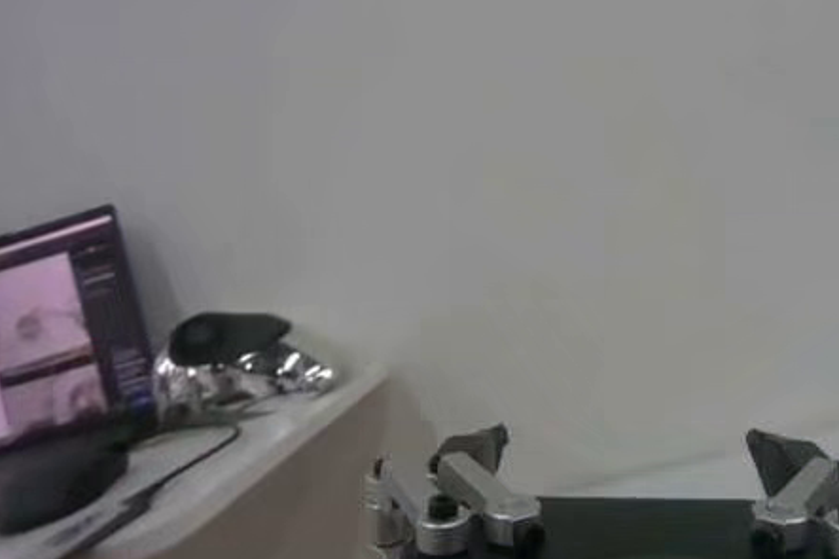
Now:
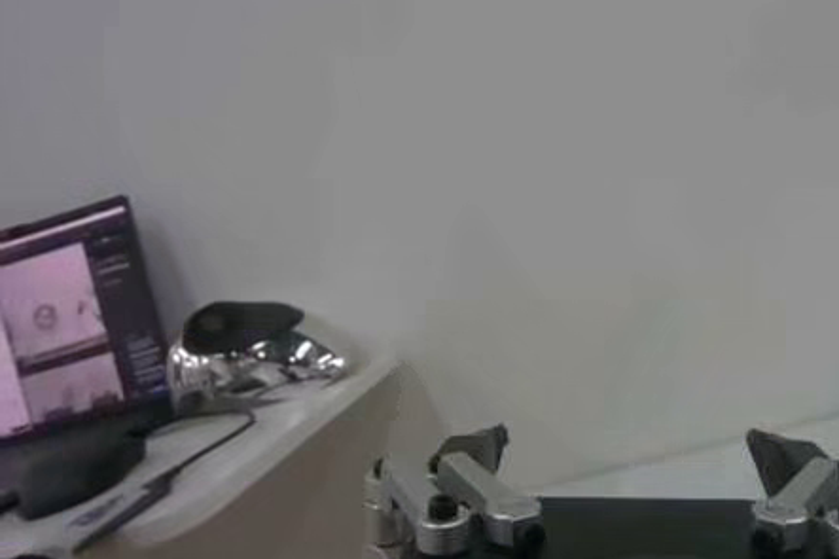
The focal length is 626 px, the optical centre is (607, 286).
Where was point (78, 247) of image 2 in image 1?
[63, 257]
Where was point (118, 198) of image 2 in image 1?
[104, 207]
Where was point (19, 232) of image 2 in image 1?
[4, 241]
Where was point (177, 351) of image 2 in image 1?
[162, 362]
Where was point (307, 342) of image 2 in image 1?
[296, 353]
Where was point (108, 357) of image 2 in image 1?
[92, 368]
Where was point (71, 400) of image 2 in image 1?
[52, 412]
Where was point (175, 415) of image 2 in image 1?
[159, 428]
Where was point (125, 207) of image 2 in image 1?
[112, 216]
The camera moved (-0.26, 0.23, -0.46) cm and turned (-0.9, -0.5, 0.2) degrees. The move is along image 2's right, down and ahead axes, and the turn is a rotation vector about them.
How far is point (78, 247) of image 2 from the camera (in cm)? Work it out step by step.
Match in image 1: (63, 257)
Lens distortion: small
With the camera's turn undone = (63, 257) rotated by (0.9, 0.5, -0.2) degrees = (72, 249)
Disparity in x = 72 - 78 = -6 px, too small to triangulate
Depth ~ 69.7 cm
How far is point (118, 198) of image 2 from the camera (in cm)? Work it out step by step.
Match in image 1: (104, 207)
Lens distortion: small
With the camera's turn undone = (104, 207) rotated by (0.9, 0.5, -0.2) degrees = (112, 199)
Disparity in x = 112 - 118 = -6 px, too small to triangulate
Depth ~ 69.4 cm
